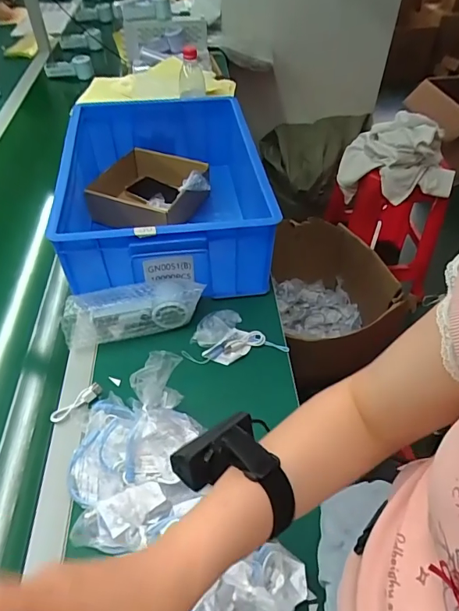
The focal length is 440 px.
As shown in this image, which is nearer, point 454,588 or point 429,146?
point 454,588

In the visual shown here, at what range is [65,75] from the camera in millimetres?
1462

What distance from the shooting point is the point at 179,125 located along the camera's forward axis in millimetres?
967

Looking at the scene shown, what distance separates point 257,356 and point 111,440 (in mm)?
253

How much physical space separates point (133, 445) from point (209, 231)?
0.32 meters

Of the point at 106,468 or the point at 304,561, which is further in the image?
the point at 106,468

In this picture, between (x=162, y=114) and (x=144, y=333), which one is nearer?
(x=144, y=333)

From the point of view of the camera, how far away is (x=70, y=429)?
22.97 inches

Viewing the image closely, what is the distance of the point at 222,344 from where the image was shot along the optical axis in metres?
0.68

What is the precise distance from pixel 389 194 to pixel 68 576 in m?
1.42

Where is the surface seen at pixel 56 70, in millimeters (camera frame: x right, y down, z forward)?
(-565, -770, 1441)

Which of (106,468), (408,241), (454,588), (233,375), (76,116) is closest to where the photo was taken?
(454,588)

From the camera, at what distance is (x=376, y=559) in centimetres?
31.2

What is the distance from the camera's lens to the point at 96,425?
0.58 m

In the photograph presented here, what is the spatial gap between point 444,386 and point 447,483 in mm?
69

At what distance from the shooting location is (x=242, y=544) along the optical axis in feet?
0.91

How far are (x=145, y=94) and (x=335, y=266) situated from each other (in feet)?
2.77

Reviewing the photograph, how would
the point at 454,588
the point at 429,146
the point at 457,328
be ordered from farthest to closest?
the point at 429,146, the point at 457,328, the point at 454,588

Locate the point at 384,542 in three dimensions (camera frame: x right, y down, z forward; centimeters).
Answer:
(11.1, 16.9, 31.5)

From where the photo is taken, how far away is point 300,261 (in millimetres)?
1616

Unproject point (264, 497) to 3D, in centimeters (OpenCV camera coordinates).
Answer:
(2.3, 12.9, 29.5)

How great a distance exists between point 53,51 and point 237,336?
4.731ft

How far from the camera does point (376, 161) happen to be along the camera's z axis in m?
1.39
